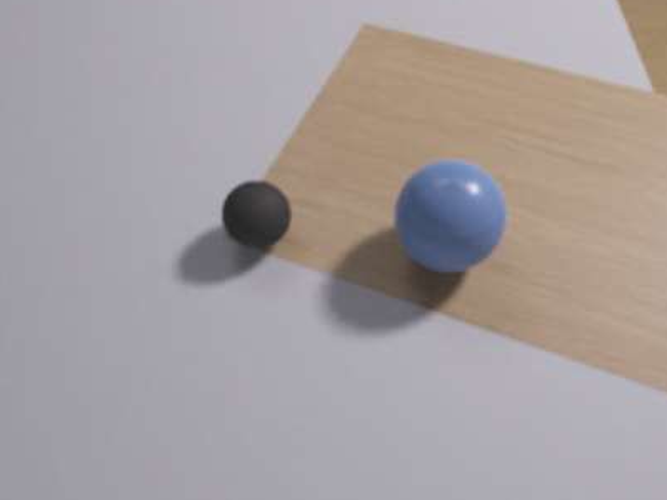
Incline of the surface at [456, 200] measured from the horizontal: 21°
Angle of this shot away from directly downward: 33°
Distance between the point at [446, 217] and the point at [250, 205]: 11.6 centimetres
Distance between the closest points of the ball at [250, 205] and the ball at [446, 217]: 6.6 centimetres
